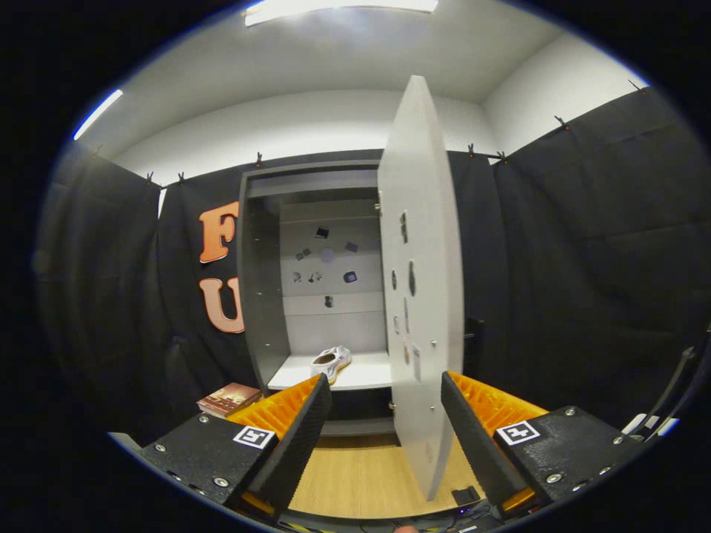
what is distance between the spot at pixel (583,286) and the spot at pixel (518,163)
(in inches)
I get 30 inches.
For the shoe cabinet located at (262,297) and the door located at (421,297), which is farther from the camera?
The shoe cabinet.
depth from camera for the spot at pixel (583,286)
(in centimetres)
Its depth is about 66 centimetres.
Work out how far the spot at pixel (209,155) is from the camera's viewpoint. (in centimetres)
Maybe 122 centimetres.
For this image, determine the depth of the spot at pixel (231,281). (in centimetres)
The spot at pixel (231,281) sits about 110 centimetres away.
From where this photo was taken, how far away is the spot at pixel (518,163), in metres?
Around 0.93 metres.
